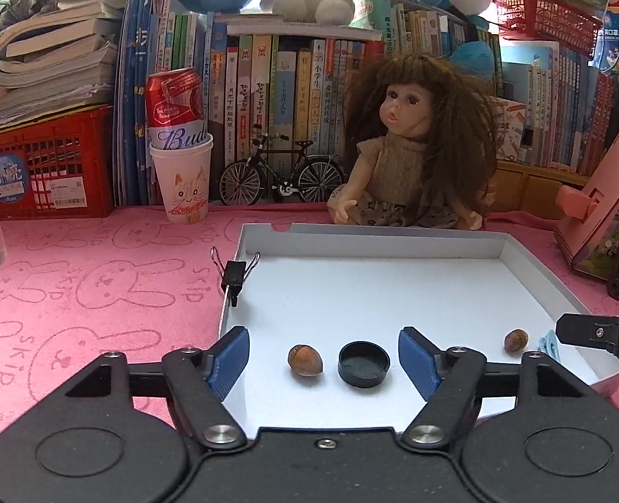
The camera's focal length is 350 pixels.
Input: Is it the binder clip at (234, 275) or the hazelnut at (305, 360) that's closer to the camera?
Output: hazelnut
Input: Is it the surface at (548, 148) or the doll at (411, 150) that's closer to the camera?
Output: doll at (411, 150)
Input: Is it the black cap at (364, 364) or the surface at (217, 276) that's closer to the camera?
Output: black cap at (364, 364)
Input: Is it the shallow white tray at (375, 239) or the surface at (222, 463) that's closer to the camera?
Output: surface at (222, 463)
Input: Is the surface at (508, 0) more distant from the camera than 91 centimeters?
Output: Nope.
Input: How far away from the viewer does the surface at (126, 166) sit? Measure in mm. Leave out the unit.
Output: 417
